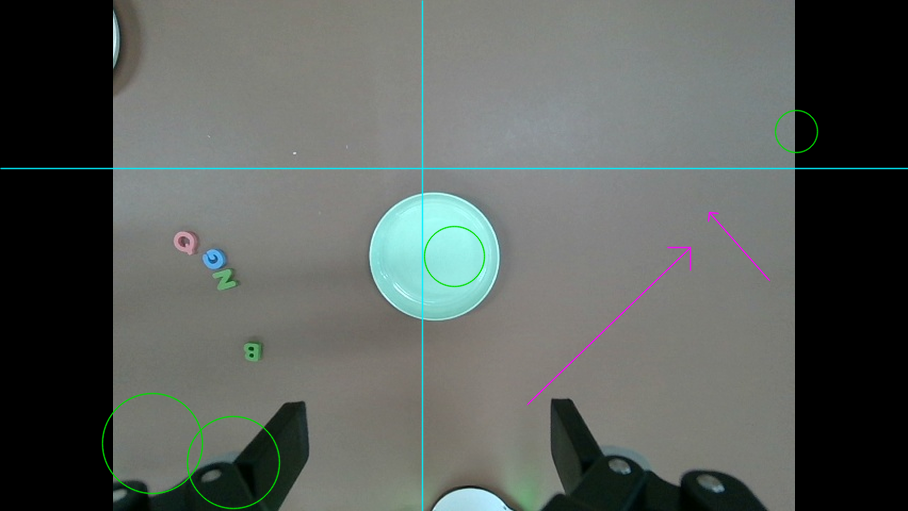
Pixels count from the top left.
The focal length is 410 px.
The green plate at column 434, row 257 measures 20 cm across.
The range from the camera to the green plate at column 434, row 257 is 65 cm.
